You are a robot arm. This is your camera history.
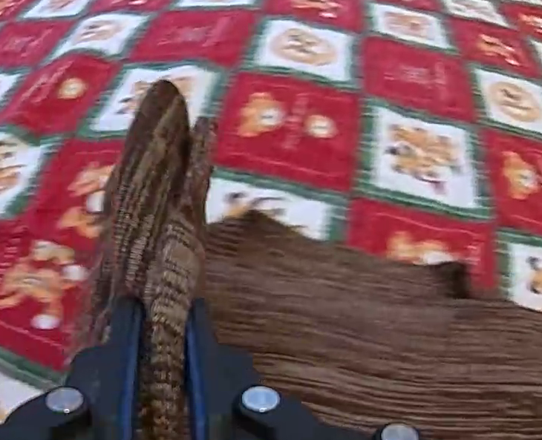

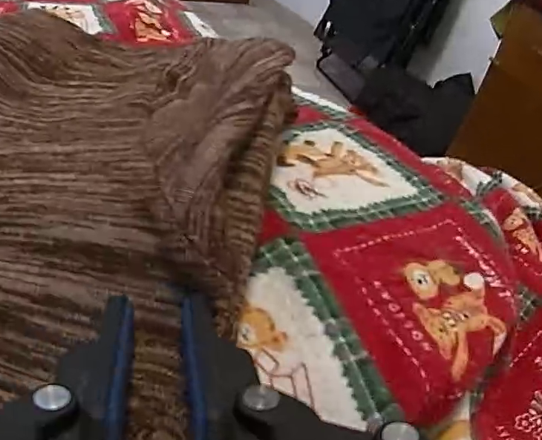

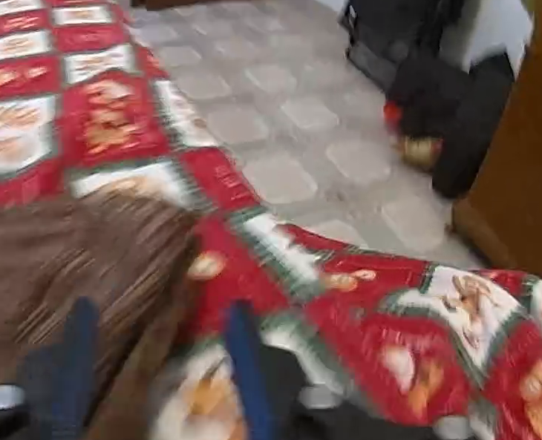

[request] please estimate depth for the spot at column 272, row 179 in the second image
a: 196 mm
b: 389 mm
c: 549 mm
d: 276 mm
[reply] a
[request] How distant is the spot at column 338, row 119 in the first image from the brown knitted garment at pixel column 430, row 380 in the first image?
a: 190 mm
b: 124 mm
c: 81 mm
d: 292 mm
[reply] a
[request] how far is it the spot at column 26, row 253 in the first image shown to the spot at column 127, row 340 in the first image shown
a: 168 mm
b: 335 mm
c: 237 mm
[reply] a
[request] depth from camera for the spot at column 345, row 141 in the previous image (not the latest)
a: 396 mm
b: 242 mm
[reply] b
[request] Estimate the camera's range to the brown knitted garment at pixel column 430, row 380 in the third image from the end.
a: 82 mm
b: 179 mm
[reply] b
